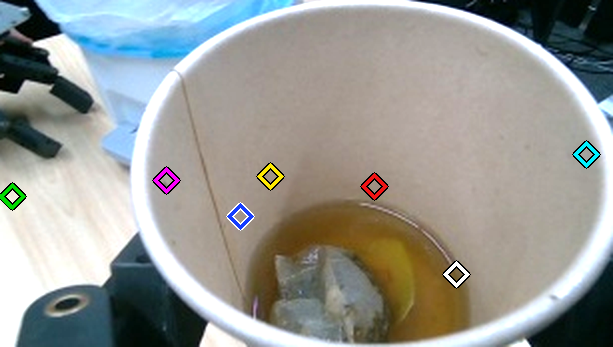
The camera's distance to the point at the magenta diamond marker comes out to 2.9in.
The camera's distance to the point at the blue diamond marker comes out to 4.5in.
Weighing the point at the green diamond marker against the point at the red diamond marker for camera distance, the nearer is the point at the red diamond marker.
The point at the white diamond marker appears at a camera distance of 4.8in.
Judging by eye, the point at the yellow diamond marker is 4.7in from the camera.
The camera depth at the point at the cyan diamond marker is 2.6in.
